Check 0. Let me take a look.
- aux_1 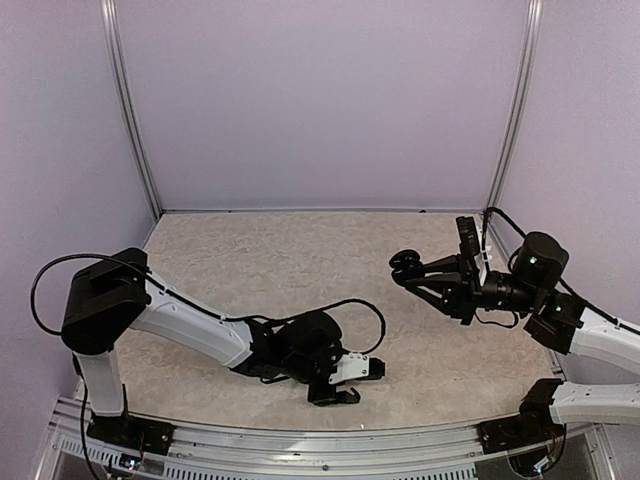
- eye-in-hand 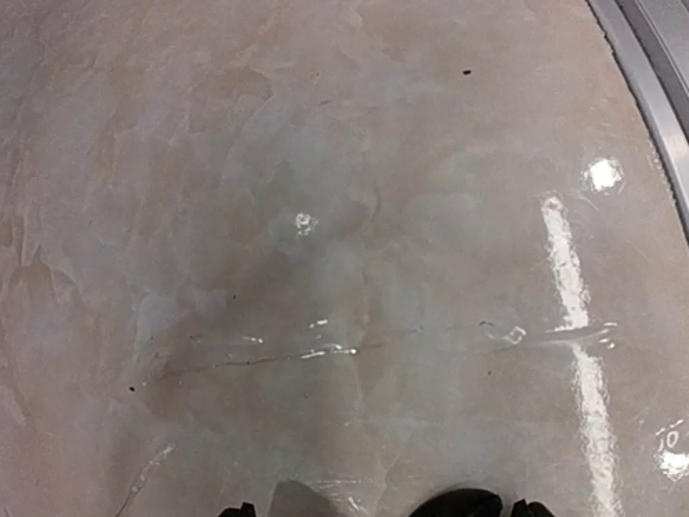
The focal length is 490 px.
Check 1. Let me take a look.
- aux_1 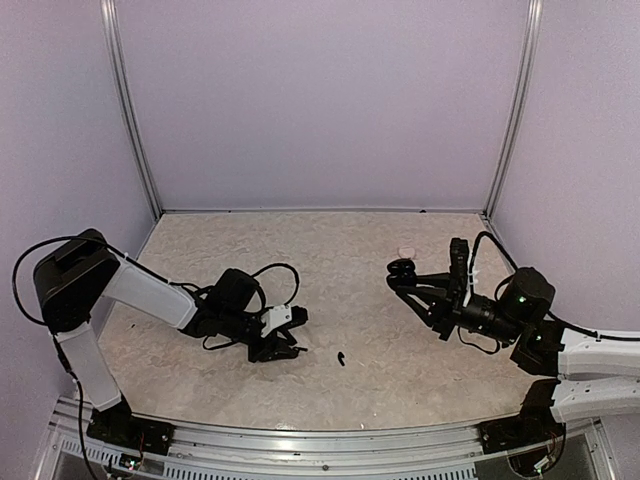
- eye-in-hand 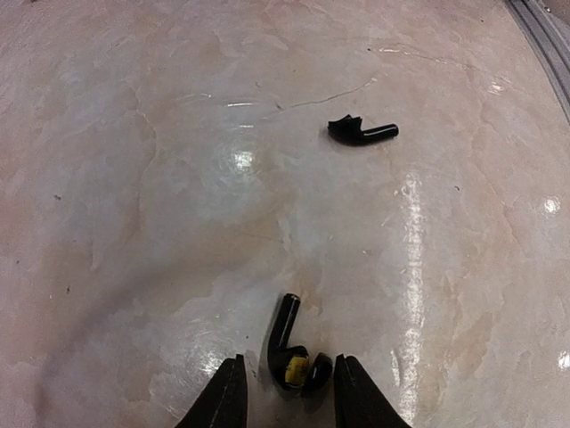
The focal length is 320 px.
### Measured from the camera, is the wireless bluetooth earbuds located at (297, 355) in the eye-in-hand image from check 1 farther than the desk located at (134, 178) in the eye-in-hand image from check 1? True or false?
False.

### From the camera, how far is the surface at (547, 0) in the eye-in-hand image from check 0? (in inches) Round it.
Looks like 6 in.

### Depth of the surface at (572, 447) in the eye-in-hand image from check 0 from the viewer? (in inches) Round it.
Somewhere near 4 in.

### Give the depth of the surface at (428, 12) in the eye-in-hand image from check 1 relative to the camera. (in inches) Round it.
I'd estimate 7 in.

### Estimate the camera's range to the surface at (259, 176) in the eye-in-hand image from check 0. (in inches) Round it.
5 in or so.

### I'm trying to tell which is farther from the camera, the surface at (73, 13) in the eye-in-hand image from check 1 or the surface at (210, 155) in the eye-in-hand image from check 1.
The surface at (73, 13) in the eye-in-hand image from check 1 is further.

